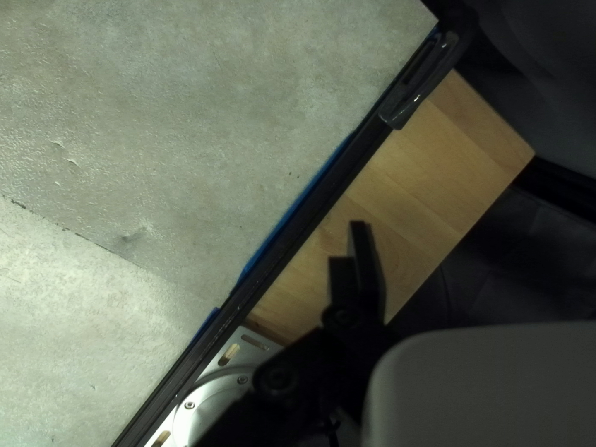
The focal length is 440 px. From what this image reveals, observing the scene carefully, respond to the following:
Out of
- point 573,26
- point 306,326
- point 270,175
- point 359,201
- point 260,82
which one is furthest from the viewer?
point 306,326

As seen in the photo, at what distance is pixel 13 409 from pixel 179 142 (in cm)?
29.0

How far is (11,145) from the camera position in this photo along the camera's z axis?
1.066 feet

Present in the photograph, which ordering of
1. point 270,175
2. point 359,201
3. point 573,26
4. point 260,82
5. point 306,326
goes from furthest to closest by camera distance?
point 306,326 → point 359,201 → point 270,175 → point 260,82 → point 573,26

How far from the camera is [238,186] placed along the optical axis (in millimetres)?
365

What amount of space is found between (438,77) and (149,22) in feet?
0.686

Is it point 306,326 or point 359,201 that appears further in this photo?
point 306,326

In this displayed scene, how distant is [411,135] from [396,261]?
0.121 metres

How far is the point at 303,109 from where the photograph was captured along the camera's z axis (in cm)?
35.0

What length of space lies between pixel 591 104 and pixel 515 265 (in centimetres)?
111.3

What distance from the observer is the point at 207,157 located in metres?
0.352

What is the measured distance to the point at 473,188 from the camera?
406 millimetres

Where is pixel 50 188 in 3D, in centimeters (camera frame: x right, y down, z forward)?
(-18.7, -2.6, 34.1)

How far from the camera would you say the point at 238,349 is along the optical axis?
418 mm

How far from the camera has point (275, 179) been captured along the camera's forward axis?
14.48 inches

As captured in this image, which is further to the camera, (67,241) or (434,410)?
(67,241)

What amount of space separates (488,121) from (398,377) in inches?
14.33

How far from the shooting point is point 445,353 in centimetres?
7.6

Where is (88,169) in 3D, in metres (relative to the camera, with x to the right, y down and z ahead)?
(-0.159, -0.041, 0.340)

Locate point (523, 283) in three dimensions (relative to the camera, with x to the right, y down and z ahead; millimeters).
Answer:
(678, 181, 1303)

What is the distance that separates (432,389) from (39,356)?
414mm

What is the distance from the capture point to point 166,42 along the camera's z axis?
31.7 centimetres

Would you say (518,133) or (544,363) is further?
(518,133)
